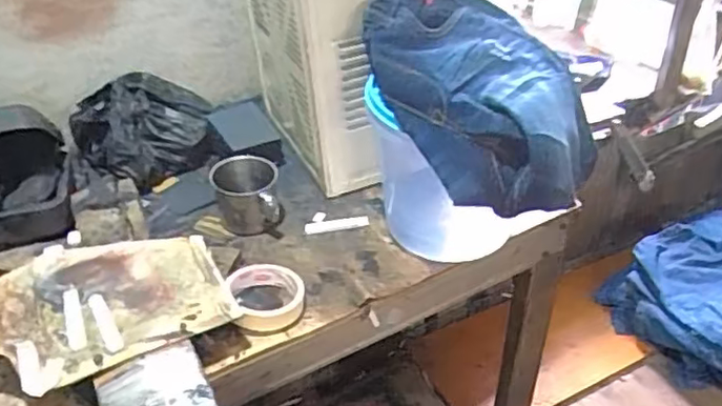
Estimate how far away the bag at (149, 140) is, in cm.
93.5
